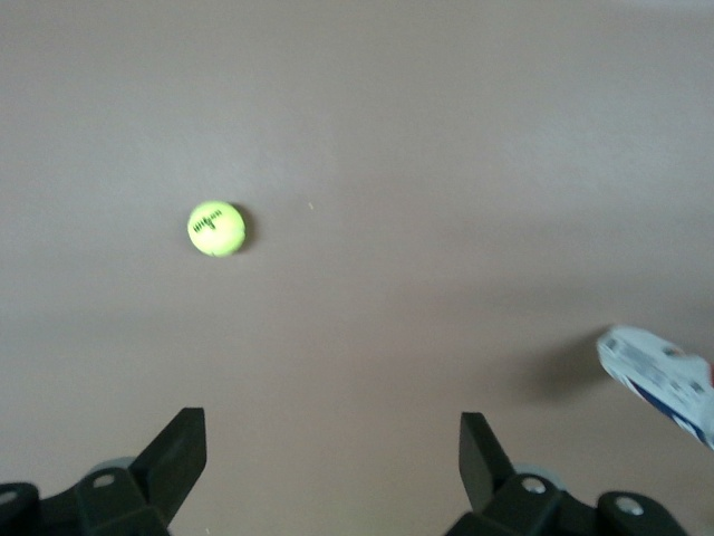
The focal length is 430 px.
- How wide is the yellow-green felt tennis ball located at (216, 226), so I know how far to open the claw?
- About 69 mm.
